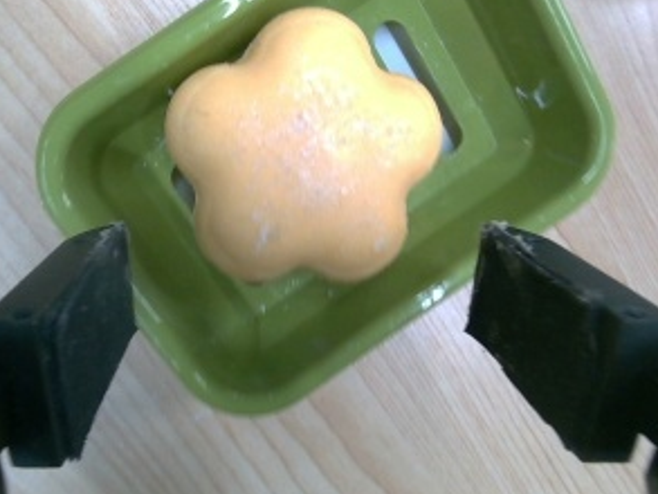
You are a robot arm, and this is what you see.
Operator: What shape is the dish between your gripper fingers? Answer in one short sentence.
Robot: It is a rectangle with rounded corners.
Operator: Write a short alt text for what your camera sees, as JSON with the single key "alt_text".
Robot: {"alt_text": "A pale orange flower-shaped soap in a green dish on a light wood-grain surface, with dark gripper fingers on either side"}
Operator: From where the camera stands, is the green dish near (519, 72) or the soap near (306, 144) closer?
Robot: Of the green dish near (519, 72) and the soap near (306, 144), the camera is closer to the soap.
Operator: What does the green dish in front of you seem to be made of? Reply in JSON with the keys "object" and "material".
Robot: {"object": "green dish", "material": "plastic"}
